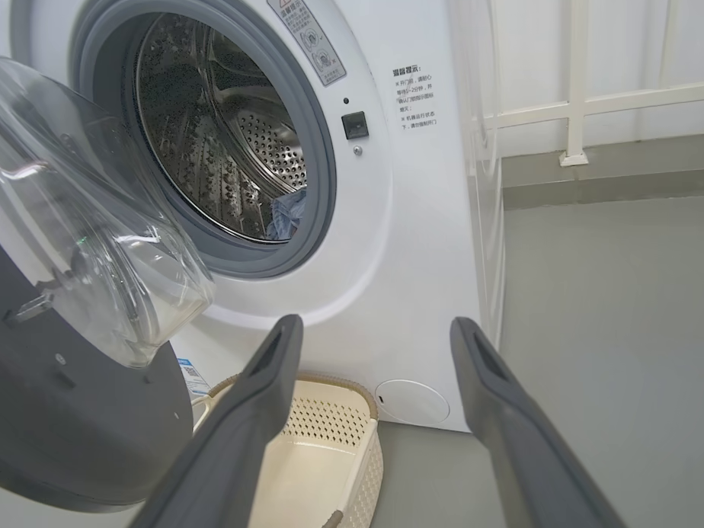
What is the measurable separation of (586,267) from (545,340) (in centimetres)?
23.9

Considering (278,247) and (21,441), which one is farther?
(278,247)

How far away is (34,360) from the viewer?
17.1cm

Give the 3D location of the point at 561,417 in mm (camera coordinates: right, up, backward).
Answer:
(291, -214, -502)

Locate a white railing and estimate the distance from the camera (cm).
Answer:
[639,99], 85.3 cm

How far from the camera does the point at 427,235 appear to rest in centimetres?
35.3

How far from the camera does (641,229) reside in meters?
0.814

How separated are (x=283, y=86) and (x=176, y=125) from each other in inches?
14.63

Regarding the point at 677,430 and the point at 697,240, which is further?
the point at 697,240

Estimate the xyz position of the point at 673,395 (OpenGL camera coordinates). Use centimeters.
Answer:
(44.1, -18.0, -48.3)

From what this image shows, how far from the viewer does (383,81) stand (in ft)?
0.951

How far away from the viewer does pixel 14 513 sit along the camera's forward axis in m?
0.619

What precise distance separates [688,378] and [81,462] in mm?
686

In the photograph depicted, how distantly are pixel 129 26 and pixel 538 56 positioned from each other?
885mm

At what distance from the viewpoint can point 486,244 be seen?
0.401 metres

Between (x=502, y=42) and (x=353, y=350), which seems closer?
(x=353, y=350)

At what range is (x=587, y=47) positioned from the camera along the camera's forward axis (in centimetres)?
83.8

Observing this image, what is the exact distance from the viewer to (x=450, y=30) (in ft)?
0.857
